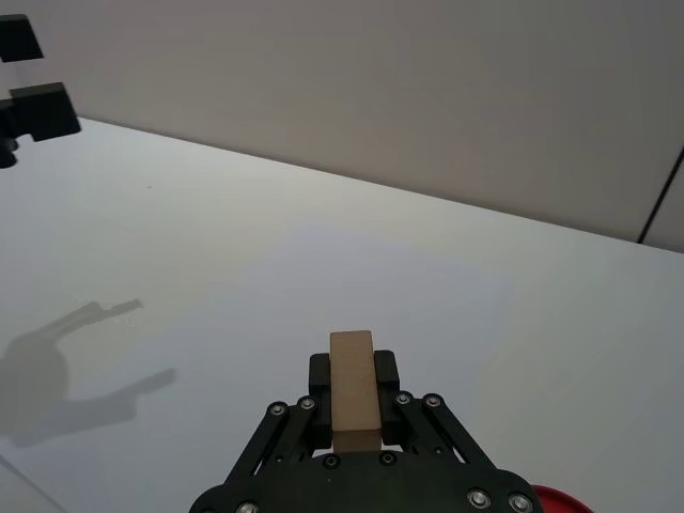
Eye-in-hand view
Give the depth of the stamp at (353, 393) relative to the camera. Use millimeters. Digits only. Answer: 155
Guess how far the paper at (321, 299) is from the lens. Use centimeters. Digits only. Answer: 33.8
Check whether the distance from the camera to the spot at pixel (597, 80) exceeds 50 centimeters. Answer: no
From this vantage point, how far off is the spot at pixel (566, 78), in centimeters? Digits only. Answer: 36.9
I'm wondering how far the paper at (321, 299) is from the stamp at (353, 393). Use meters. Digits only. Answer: 0.185
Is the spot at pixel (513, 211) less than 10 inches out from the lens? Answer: no
